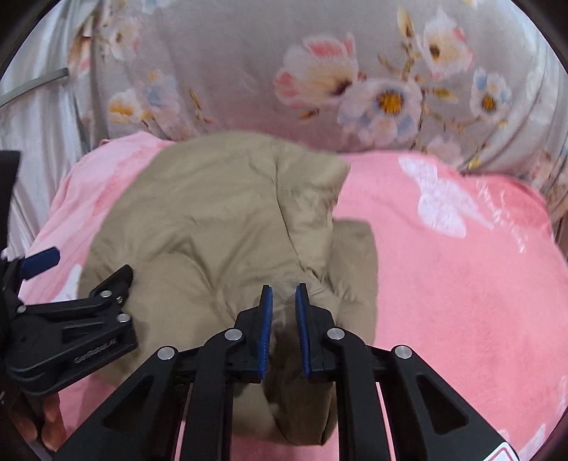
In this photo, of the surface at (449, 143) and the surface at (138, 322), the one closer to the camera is the surface at (138, 322).
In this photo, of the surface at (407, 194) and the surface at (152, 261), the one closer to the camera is the surface at (152, 261).
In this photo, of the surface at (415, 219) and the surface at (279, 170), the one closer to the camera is the surface at (279, 170).
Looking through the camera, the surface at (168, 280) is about 13.9 cm away.
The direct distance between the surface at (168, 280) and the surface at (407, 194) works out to 43.9 cm.
